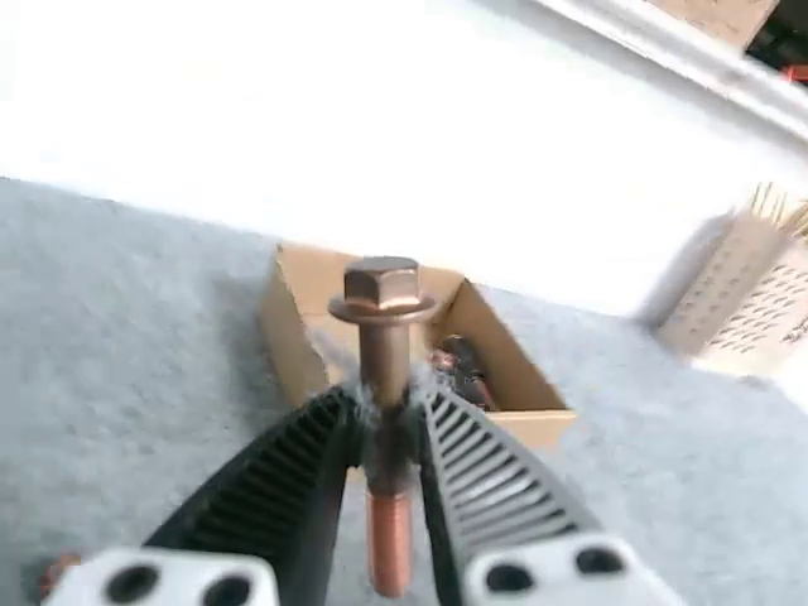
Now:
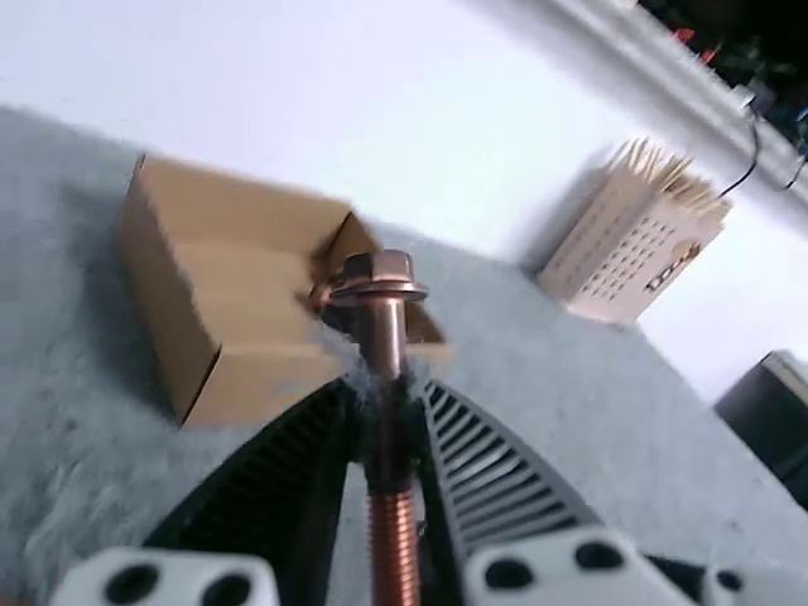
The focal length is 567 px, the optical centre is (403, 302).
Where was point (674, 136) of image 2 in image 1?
[804, 179]
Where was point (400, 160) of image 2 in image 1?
[509, 224]
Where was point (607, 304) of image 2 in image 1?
[740, 358]
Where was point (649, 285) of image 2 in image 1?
[788, 337]
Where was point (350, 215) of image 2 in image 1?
[464, 283]
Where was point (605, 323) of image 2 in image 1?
[738, 378]
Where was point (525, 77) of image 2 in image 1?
[633, 135]
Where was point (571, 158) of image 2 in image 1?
[688, 208]
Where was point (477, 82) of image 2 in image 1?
[583, 145]
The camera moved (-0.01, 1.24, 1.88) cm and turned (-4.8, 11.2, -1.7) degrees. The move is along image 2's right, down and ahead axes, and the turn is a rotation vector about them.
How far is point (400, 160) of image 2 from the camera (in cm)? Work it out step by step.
In image 1: (509, 224)
Lens distortion: small
Without the rotation = (509, 224) rotated by (4.8, -11.2, 1.7) degrees = (401, 178)
Shift in y = 178 - 160 = 18 px
Pixels from centre = 178 - 302 = -124 px
Depth = (focal length * move down - pixels from centre * move ahead) / shift = (567 * 1.24 - (-124) * 1.88) / 18 = (703.08 - (-233.12)) / 18 = 936.2 / 18 = 52.0 cm
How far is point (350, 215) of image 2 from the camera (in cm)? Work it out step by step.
In image 1: (464, 283)
Lens distortion: small
Without the rotation = (464, 283) rotated by (4.8, -11.2, 1.7) degrees = (354, 235)
Shift in y = 235 - 215 = 20 px
Pixels from centre = 235 - 302 = -67 px
Depth = (focal length * move down - pixels from centre * move ahead) / shift = (567 * 1.24 - (-67) * 1.88) / 20 = (703.08 - (-125.96)) / 20 = 829.04 / 20 = 41.5 cm
